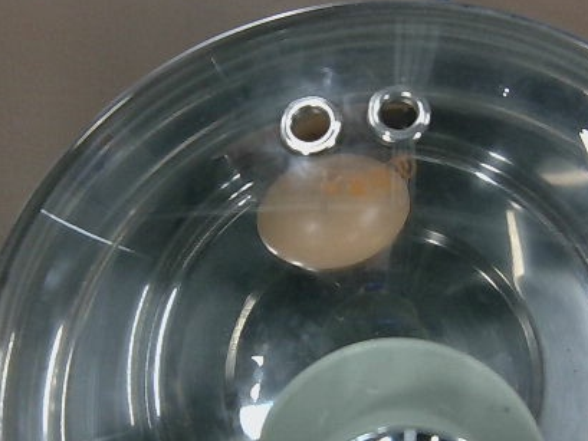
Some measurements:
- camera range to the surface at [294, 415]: 6.1in
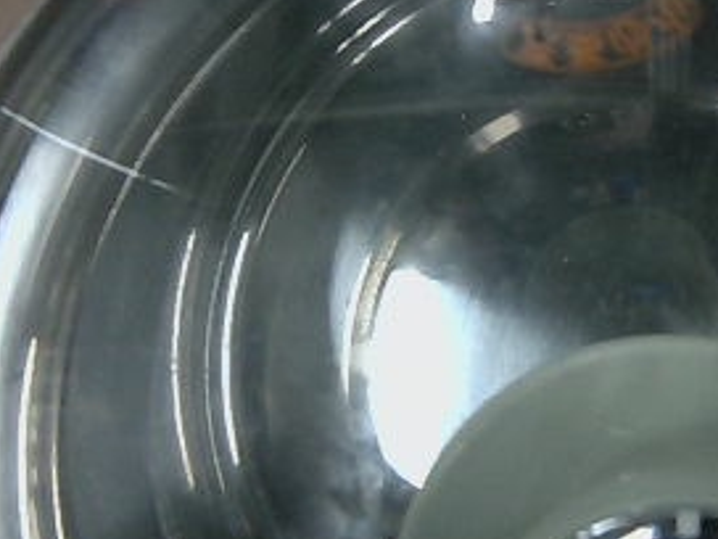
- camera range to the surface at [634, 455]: 5.8in
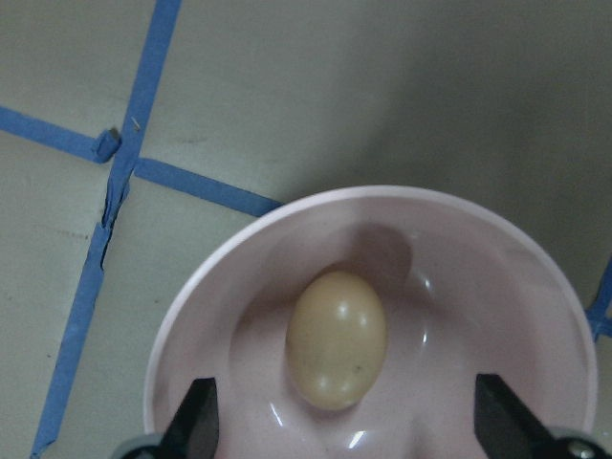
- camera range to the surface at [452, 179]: 7.7in
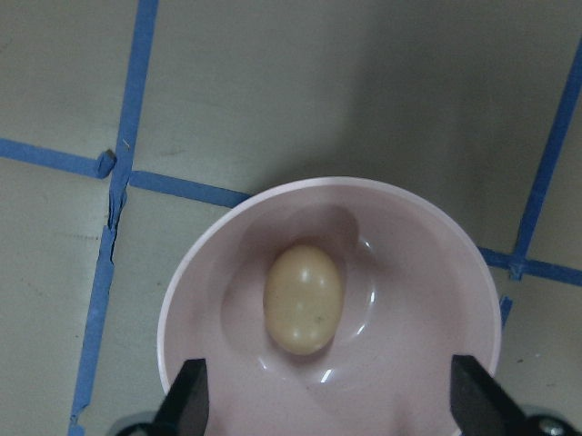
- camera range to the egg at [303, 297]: 7.9in
